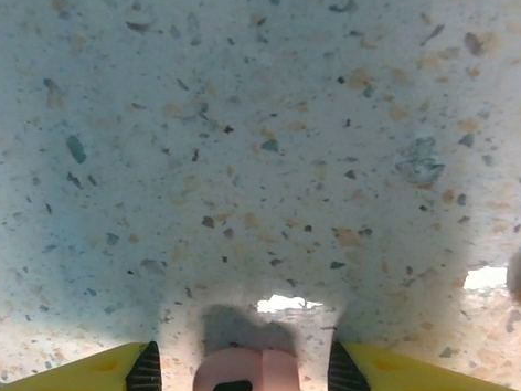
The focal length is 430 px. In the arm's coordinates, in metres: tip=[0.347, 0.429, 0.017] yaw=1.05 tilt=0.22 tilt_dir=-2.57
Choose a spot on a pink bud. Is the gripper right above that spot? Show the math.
Pink bud: pixel (242, 386)
Spot straight below the gripper: (244, 364)
Offset right in the image ≈ 0.001 m
Offset up in the image ≈ 0.002 m
Image right, in the arm's axes = (cos(yaw), sin(yaw)) = (cos(1.05), sin(1.05)) = (0.498, 0.867)
Image up, in the arm's axes = (-sin(yaw), cos(yaw)) = (-0.867, 0.498)
Move = offset right × image right + offset up × image up = 0.001 × (0.498, 0.867) + 0.002 × (-0.867, 0.498) = (-0.001, 0.002) m
New position = tip + move = (0.347, 0.429) + (-0.001, 0.002) = (0.346, 0.431) m
Distance to move = √((-0.001)² + 0.002²) = 0.002 m
Lined up (within 0.02 m)? 0.002 < 0.02, so yes
